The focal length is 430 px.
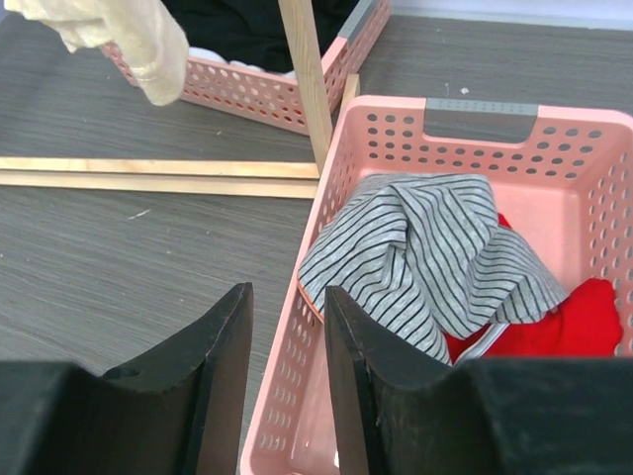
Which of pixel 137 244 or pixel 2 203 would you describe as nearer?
pixel 137 244

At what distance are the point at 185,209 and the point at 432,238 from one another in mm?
264

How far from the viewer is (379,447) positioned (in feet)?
0.200

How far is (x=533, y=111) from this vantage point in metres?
0.320

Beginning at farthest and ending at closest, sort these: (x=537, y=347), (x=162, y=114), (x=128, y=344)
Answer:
(x=162, y=114), (x=128, y=344), (x=537, y=347)

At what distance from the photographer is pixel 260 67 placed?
418 millimetres

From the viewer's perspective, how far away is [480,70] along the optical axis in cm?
45.5

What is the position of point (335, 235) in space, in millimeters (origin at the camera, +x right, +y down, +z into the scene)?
(11, -1, 261)

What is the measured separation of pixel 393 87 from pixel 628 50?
0.229 meters

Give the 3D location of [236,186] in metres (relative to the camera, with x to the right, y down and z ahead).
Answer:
(-0.076, -0.049, 0.406)

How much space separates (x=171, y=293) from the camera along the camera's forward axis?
15.29 inches

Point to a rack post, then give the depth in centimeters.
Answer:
(304, 89), 28.0 centimeters

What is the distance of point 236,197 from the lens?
426mm

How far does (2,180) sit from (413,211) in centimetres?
47.2

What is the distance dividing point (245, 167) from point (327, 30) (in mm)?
175

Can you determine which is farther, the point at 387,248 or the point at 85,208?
the point at 85,208

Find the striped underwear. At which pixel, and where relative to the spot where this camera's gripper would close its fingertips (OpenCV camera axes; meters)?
(425,257), offset (0.077, -0.008, 0.115)

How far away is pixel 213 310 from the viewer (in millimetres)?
114

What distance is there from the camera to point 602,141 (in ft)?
1.052
